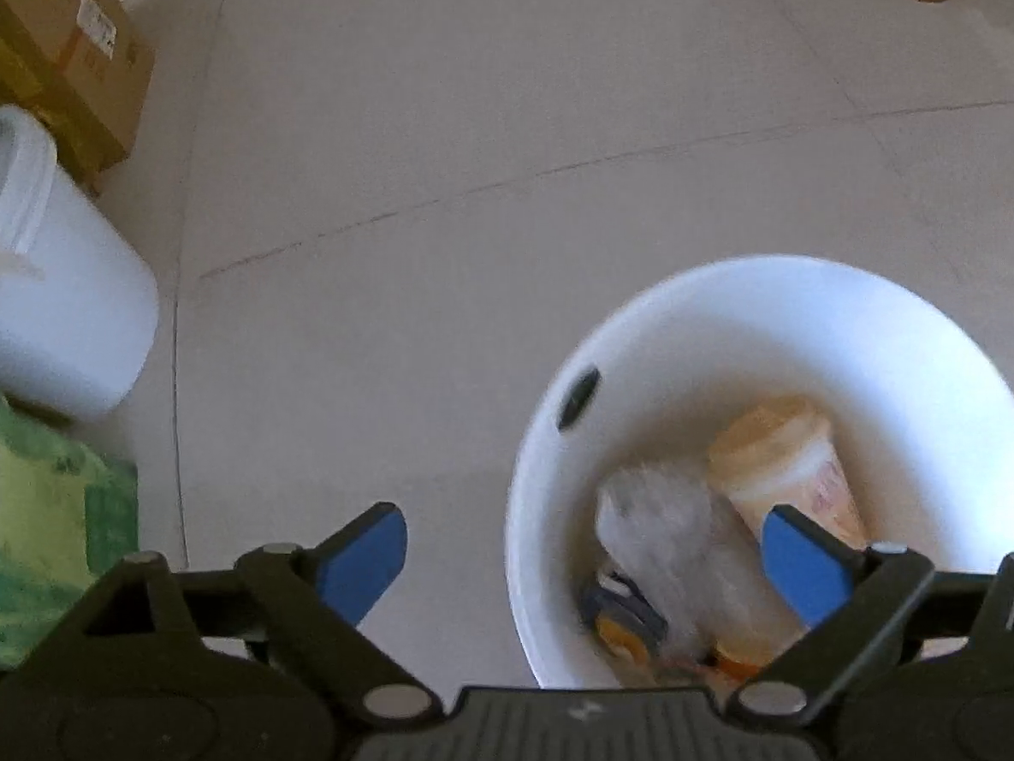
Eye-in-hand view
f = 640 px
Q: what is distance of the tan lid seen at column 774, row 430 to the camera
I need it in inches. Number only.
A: 13.7
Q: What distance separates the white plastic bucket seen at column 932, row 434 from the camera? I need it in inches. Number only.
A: 11.9
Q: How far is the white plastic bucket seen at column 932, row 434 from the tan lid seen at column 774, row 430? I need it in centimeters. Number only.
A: 9.0
